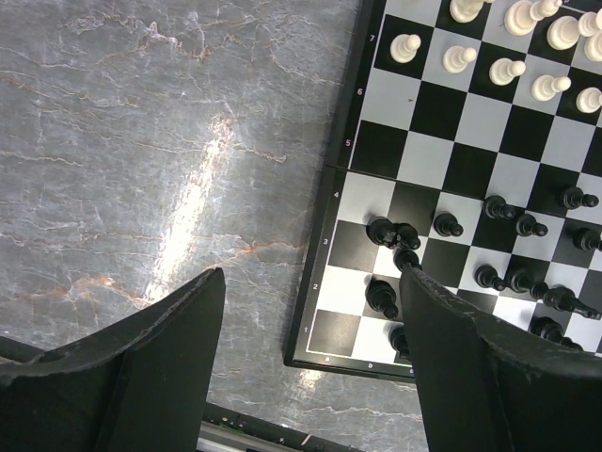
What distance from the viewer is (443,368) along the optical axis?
9.9 cm

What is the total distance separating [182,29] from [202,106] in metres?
0.047

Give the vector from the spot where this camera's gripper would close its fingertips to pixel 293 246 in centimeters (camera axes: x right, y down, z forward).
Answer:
(-0.9, -0.5, 13.5)

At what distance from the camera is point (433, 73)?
250 mm

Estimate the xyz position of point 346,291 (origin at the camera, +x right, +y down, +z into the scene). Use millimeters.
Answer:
(31, 45, 276)

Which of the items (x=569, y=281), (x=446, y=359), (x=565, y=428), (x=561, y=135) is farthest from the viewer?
(x=569, y=281)

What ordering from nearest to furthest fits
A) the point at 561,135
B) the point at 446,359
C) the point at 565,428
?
1. the point at 565,428
2. the point at 446,359
3. the point at 561,135

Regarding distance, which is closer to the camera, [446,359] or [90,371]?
[90,371]

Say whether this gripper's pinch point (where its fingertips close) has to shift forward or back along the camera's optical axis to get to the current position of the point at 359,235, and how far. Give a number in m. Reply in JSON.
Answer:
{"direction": "forward", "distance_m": 0.120}

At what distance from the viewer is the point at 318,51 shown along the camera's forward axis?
25.8cm

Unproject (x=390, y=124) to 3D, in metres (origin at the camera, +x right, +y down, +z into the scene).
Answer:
(0.057, -0.064, 0.255)

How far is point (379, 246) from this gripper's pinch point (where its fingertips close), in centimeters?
13.2

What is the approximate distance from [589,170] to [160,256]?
0.300 meters

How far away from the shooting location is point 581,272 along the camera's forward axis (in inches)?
11.26

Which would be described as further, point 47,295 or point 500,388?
point 47,295

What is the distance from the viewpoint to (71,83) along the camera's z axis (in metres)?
0.253

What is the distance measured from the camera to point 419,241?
0.862 feet

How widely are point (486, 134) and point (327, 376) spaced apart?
0.679 feet

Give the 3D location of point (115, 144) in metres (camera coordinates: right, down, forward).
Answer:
(-0.118, -0.052, 0.262)

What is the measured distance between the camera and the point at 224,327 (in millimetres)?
293

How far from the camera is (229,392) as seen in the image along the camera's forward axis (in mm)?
305

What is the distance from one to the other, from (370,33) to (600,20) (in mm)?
125

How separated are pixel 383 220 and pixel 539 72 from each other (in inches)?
5.43

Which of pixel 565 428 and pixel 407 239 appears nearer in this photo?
pixel 565 428

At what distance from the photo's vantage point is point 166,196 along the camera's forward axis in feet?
0.890

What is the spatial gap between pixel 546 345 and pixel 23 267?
0.999 ft

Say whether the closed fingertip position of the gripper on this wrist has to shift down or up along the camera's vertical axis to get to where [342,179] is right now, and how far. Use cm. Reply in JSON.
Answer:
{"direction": "up", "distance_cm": 4.9}
